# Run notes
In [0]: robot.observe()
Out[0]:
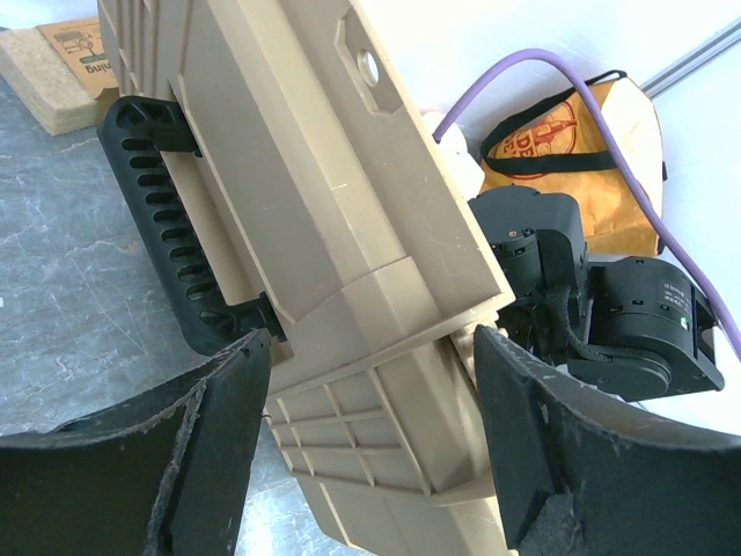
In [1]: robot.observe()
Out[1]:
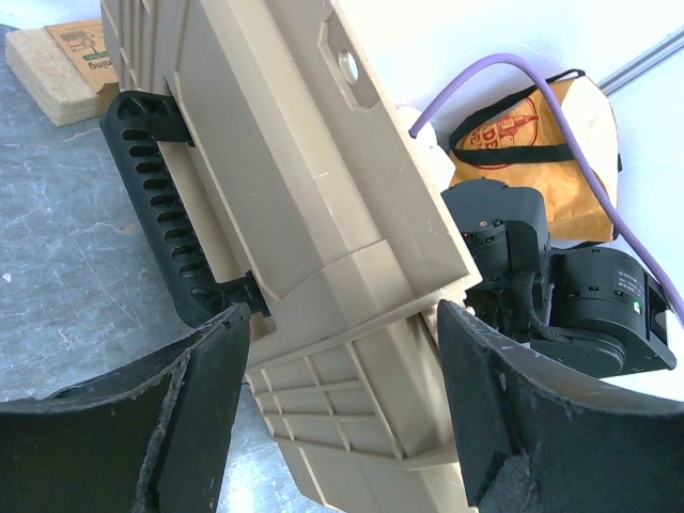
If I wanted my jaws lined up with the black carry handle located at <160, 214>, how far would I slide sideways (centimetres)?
left by 9 centimetres
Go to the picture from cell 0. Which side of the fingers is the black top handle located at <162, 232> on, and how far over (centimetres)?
left by 10 centimetres
